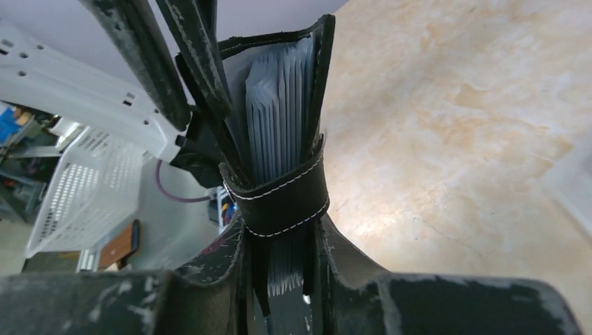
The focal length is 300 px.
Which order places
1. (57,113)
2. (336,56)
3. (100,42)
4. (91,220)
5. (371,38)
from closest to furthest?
(57,113) → (371,38) → (336,56) → (100,42) → (91,220)

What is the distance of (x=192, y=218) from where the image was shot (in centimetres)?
52.7

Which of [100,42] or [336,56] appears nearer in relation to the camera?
[336,56]

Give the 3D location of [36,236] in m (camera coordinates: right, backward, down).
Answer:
(-0.562, -0.646, 0.144)

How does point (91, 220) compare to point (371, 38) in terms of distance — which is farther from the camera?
point (91, 220)

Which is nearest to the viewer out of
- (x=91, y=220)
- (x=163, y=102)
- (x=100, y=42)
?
(x=163, y=102)

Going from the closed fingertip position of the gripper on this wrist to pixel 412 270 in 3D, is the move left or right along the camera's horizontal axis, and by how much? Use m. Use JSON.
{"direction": "right", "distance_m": 0.117}

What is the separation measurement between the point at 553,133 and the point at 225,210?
0.419 meters

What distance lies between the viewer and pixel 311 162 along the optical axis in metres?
0.105

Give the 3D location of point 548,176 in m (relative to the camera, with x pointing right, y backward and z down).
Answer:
(0.195, -0.230, 0.005)

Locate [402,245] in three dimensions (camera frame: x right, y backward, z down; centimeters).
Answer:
(10.8, -30.7, 7.7)

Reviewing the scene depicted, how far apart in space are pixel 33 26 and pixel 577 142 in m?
0.777

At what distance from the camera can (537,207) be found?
0.254 m

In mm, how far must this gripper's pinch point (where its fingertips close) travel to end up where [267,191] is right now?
51

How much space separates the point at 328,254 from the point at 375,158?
300 millimetres

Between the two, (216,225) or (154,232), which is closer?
(216,225)

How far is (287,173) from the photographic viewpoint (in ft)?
0.338

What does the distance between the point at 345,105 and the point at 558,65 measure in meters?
0.237

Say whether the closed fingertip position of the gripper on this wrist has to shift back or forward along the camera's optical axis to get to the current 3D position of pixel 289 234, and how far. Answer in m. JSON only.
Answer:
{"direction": "back", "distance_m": 0.039}

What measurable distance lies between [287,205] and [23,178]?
12.262 ft

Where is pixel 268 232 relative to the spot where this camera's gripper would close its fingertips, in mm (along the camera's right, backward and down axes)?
(-6, 42, 2)

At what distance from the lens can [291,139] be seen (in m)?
0.103

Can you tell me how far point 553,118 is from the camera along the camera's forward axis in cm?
27.6

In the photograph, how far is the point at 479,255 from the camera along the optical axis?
264mm

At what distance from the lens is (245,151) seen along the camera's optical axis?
10.3 cm

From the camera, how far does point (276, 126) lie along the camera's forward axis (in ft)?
0.328

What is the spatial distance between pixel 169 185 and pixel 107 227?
0.182 metres
